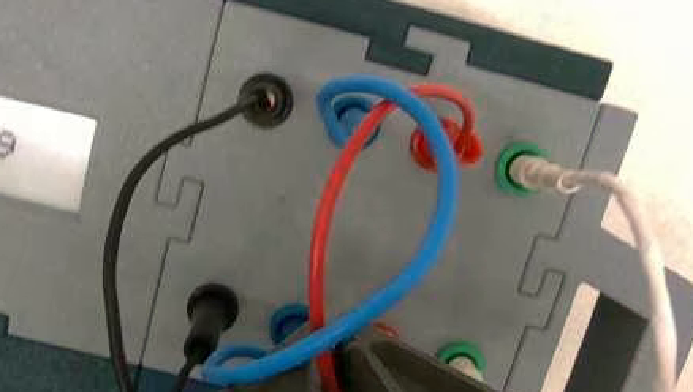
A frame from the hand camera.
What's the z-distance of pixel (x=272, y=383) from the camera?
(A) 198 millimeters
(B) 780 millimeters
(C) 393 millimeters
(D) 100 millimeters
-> D
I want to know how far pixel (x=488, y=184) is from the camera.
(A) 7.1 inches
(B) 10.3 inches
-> A
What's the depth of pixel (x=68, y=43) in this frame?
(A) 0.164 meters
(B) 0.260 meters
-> A
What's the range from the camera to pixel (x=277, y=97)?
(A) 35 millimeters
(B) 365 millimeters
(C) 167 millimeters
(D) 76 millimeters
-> C
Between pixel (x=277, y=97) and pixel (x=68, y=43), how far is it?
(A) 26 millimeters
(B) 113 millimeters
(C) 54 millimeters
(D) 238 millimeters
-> C
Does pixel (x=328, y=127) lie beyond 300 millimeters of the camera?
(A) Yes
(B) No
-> B
